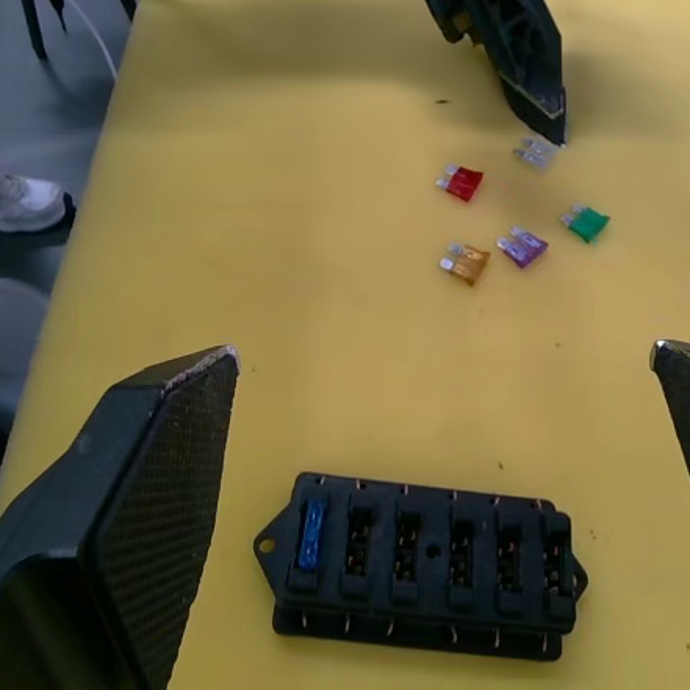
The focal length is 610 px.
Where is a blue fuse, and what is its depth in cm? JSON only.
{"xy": [318, 506], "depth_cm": 18.9}
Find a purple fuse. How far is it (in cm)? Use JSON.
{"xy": [523, 247], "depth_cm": 27.8}
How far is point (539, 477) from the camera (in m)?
0.23
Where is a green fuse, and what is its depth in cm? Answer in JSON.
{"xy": [585, 221], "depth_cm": 28.9}
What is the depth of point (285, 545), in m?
0.19
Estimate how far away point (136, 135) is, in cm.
29.4
